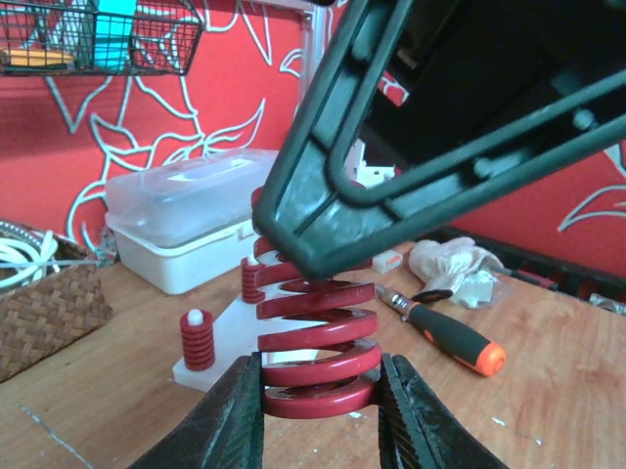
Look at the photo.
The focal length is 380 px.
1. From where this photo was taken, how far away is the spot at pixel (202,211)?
~48.6 cm
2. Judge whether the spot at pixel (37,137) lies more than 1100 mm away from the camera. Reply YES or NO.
NO
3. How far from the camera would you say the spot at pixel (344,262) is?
~6.1 cm
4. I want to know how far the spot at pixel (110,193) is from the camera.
~50.3 cm
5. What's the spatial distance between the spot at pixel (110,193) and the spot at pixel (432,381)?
~46.0 cm
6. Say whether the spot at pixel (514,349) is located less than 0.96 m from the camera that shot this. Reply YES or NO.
YES
